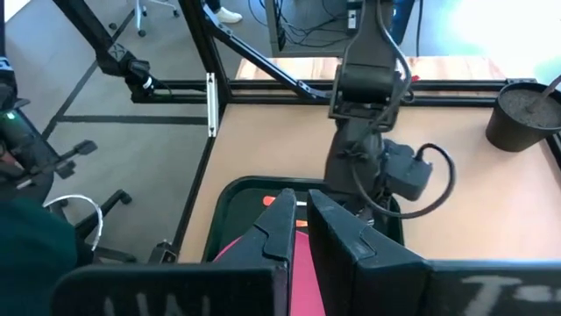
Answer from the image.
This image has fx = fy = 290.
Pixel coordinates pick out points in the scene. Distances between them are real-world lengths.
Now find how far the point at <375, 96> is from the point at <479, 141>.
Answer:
~43.4 centimeters.
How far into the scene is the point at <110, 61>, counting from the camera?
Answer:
~69.5 centimeters.
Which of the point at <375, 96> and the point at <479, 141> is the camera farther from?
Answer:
The point at <479, 141>.
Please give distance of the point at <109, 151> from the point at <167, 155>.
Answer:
~46.1 centimeters.
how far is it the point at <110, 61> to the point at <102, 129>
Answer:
~172.9 centimeters.
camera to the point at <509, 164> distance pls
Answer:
~59.3 centimeters.
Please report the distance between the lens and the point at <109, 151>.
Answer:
~200.8 centimeters.
